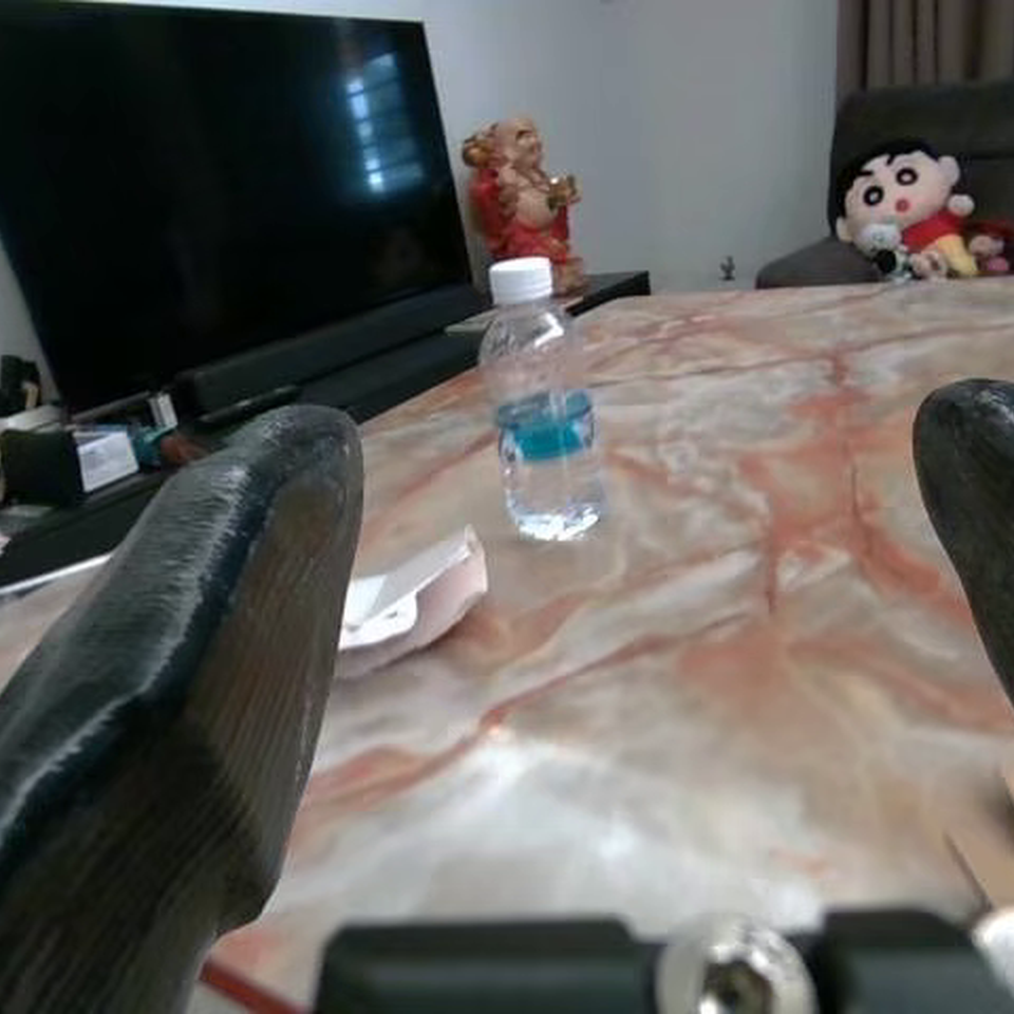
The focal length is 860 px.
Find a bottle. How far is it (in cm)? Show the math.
Position in the image: (531, 347)
Edges: (516, 261), (560, 539)
Apparent span = sqrt((560 - 516)^2 + (539 - 261)^2) = 281 px
Actual span: about 14.0 cm
Distance = focal length * actual span / apparent span = 860 * 14.0 / 281 = 42.8 cm
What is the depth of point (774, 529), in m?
0.417
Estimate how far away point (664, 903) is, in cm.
22.7
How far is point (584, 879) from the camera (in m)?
0.239
